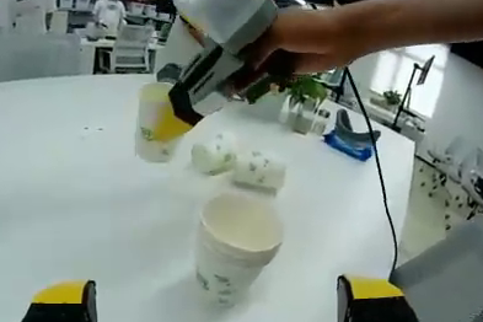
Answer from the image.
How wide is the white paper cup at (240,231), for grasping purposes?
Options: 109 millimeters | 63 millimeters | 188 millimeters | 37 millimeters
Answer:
63 millimeters
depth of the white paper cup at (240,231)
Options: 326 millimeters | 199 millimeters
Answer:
199 millimeters
